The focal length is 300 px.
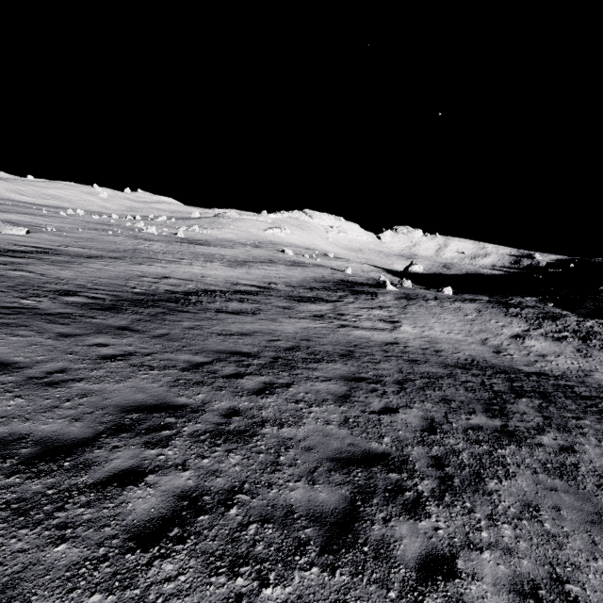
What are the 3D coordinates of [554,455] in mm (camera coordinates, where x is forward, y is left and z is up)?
(6707, -5628, -3427)

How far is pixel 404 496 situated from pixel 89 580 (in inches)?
159

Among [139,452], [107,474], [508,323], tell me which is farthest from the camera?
[508,323]

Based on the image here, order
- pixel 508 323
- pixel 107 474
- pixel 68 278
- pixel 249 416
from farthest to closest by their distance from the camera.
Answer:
pixel 508 323
pixel 68 278
pixel 249 416
pixel 107 474

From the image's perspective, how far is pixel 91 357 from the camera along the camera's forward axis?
7777 millimetres

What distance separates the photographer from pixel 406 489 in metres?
4.81

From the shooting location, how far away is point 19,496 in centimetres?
356

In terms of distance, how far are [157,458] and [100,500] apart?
0.93 meters

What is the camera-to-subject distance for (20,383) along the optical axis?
5977 millimetres

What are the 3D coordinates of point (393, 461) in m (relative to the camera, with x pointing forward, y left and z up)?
(5.52, -1.68, -2.92)

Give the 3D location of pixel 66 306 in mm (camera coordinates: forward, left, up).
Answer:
(12164, 9484, -209)

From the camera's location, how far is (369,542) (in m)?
3.74

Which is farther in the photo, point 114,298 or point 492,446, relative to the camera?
point 114,298

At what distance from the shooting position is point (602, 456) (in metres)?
6.99

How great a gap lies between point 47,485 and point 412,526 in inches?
187

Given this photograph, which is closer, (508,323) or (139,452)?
(139,452)

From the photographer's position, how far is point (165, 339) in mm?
10180

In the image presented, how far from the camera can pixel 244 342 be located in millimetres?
11406

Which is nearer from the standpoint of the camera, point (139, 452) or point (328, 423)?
point (139, 452)

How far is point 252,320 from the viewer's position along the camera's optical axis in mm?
15141

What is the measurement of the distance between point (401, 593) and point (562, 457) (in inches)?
231

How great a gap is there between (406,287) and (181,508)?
39430mm

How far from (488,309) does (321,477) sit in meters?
26.7
